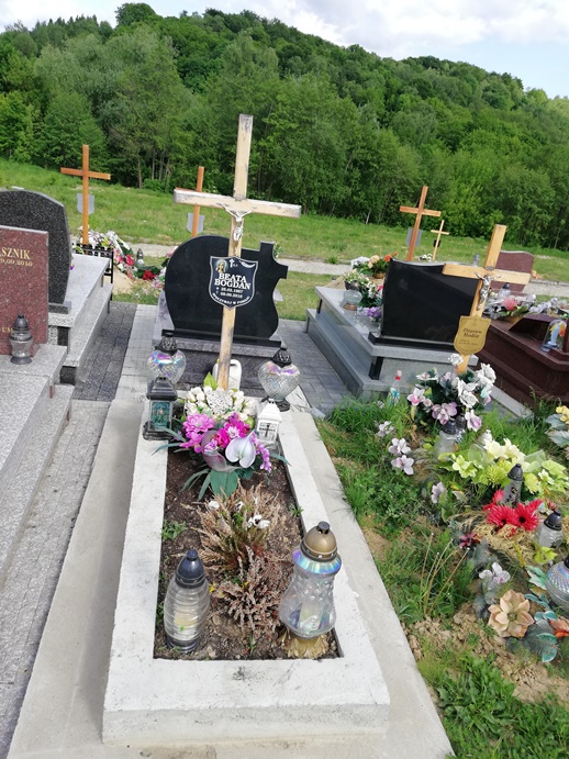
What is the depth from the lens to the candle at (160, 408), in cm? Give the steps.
Opposite edges: (163, 376), (158, 438)
Real span across the line of sight: about 28.7 cm
Span in pixels = sqrt((163 - 158)^2 + (438 - 376)^2) = 62 px
Focal length: about 590 px
Depth = focal length * real span / span in pixels = 590 * 28.7 / 62 = 273.1 cm
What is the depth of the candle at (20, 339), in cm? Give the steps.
Opposite edges: (20, 315), (20, 364)
Real span across the line of sight: about 23.7 cm
Span in pixels = 364 - 315 = 49 px
Depth = focal length * real span / span in pixels = 590 * 23.7 / 49 = 285.4 cm
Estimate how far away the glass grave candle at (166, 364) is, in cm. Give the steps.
Opposite edges: (171, 333), (171, 385)
Real span across the line of sight: about 26.9 cm
Span in pixels = 385 - 333 = 52 px
Depth = focal length * real span / span in pixels = 590 * 26.9 / 52 = 305.2 cm
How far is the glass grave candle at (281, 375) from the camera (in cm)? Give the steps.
Opposite edges: (281, 345), (281, 411)
Real span across the line of sight: about 35.7 cm
Span in pixels = 411 - 345 = 66 px
Depth = focal length * real span / span in pixels = 590 * 35.7 / 66 = 319.1 cm
